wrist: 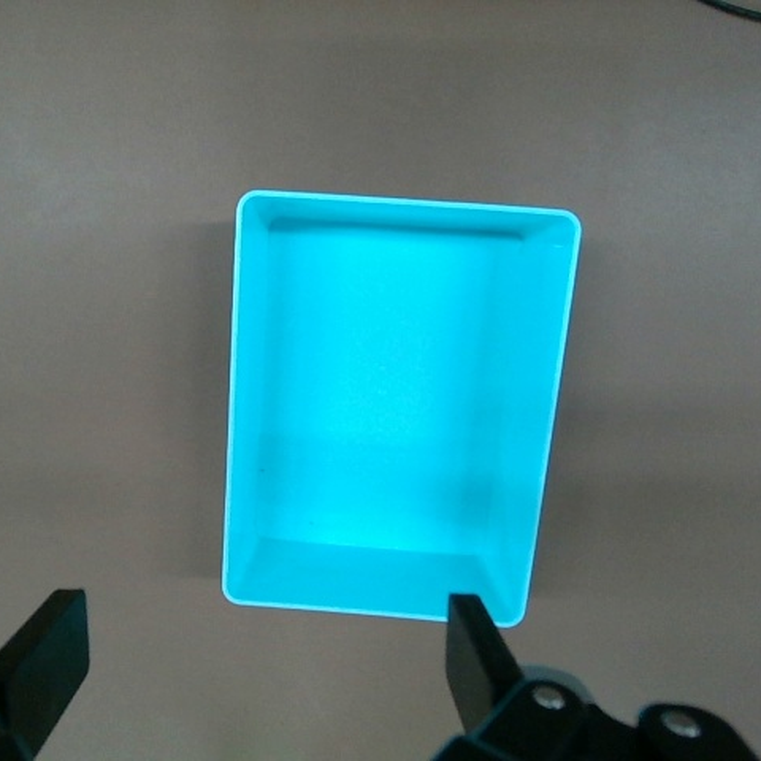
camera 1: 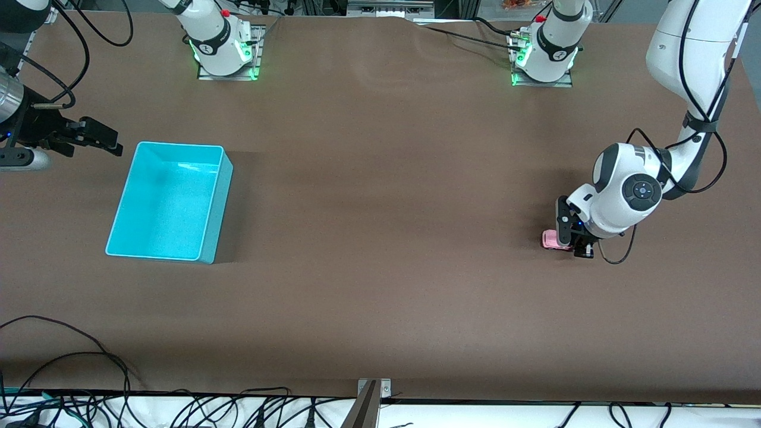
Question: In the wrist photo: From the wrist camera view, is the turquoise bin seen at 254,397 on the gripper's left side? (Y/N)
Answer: Y

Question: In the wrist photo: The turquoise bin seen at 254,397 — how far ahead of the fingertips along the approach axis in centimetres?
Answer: 36.6

